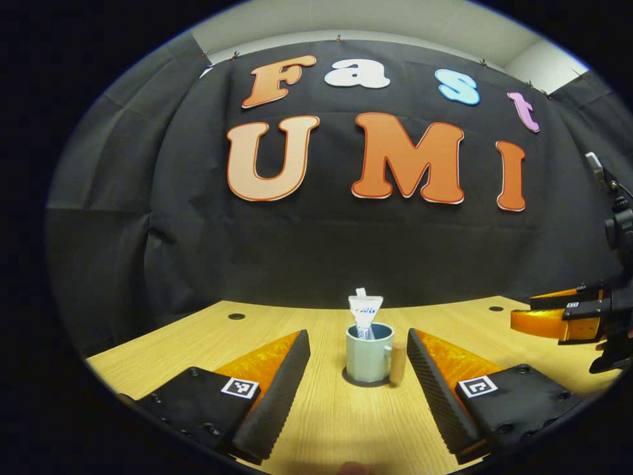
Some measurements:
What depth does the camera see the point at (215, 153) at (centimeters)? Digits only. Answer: 66.1
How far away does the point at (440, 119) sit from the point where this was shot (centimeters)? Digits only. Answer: 54.4
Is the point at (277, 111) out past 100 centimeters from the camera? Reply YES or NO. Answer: NO.
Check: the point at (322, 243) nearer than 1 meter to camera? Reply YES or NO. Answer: YES.
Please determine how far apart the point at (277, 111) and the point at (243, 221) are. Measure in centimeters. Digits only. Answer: 45.1
